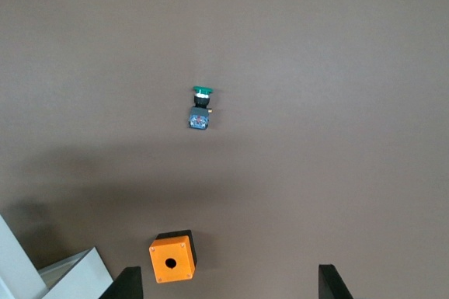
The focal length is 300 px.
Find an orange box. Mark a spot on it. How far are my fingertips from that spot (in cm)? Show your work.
Where the fingertips would meet: pixel (230, 270), depth ~ 16.4 cm
Orange box: pixel (173, 256), depth ~ 58.4 cm
Forward = object depth - fingertip depth = 58.4 - 16.4 = 42.0 cm
Right of the fingertips ~ -13.9 cm
Down from the fingertips ~ 12.6 cm
Distance = sqrt(forward**2 + right**2 + down**2) = sqrt(42.0**2 + (-13.9)**2 + 12.6**2) = 46.0 cm
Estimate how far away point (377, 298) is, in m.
0.674
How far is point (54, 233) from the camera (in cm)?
64.2
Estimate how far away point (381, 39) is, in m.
0.567
